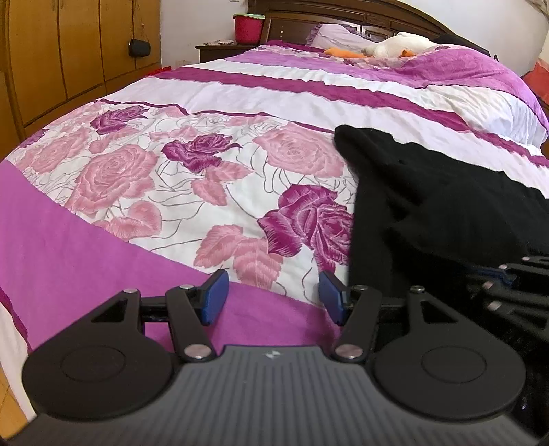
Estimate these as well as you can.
- Which sits further from the lens, the bedspread at (x=171, y=178) or the red bucket at (x=248, y=27)?
- Probably the red bucket.
- Which one is deeper in the image, the soft toy at (x=398, y=45) or the black garment at (x=439, y=205)?
- Looks like the soft toy.
- Based on this photo, what's the distance between the bedspread at (x=171, y=178) and the soft toy at (x=398, y=45)?
- Estimated: 1565 mm.
- How much distance separates the camera from the spot at pixel (x=395, y=64)?
- Approximately 1075 mm.
- Give me the range from the camera to the spot at pixel (x=190, y=269).
- Estimated at 169 mm.
